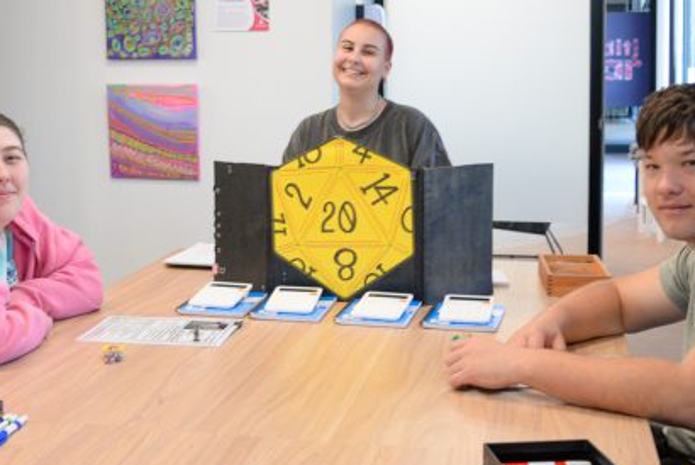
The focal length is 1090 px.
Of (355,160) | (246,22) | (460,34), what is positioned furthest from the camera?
(460,34)

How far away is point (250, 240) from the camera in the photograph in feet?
9.00

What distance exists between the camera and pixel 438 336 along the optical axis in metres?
2.39

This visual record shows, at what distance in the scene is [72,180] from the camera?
14.9 ft

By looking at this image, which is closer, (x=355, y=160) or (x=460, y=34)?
(x=355, y=160)

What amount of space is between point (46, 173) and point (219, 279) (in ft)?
6.72

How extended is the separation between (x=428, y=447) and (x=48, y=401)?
26.9 inches

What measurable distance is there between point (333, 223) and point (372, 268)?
15 cm

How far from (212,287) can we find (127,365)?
59 cm

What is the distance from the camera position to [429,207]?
261cm

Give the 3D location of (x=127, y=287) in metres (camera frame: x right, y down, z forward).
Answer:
(-0.58, 0.15, 2.88)

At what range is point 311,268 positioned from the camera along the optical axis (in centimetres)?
272

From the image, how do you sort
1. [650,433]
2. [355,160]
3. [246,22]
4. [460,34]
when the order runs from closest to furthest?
[650,433] < [355,160] < [246,22] < [460,34]

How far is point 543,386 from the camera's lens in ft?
6.42

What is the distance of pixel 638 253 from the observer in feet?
26.1

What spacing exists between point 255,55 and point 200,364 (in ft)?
7.86

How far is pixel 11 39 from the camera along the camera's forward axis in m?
4.49

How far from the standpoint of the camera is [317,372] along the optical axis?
2131 millimetres

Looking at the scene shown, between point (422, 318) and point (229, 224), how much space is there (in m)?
0.55

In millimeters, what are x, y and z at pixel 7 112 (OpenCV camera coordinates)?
(-1463, -510, 4543)

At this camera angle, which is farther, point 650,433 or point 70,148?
point 70,148

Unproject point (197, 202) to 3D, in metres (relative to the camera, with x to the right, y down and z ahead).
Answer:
(-0.62, -0.12, 4.48)

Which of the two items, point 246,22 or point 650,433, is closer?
point 650,433
